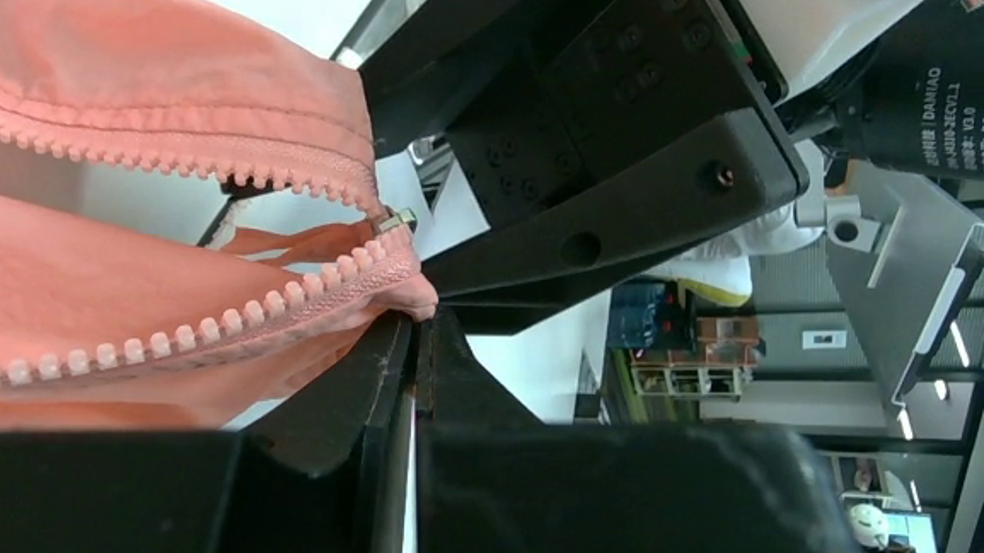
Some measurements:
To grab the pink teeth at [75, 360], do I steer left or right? Pretty sure it's left.
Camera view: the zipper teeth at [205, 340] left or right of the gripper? That's left.
